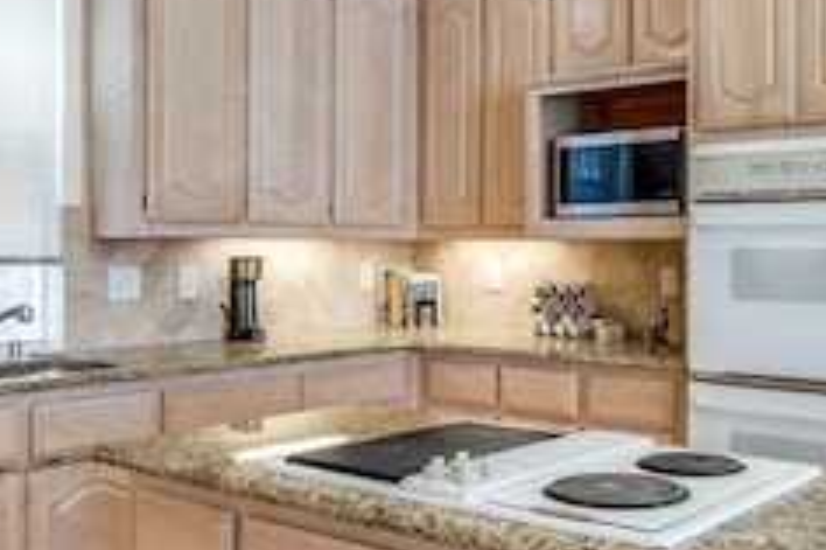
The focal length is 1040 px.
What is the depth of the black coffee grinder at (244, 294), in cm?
420.3
